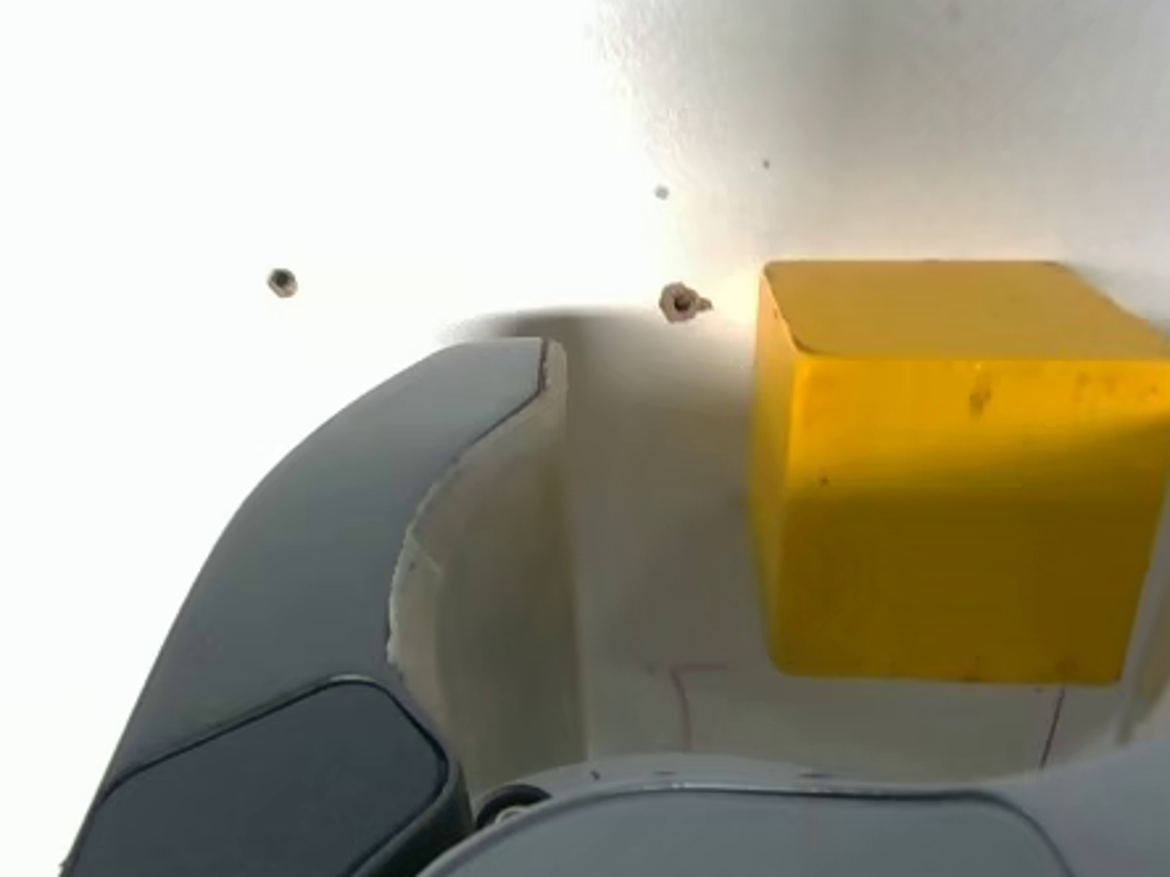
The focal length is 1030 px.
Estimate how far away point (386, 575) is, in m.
0.09
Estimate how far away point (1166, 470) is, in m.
0.11
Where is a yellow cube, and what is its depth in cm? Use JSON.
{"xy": [968, 472], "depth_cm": 11.2}
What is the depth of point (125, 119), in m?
0.14
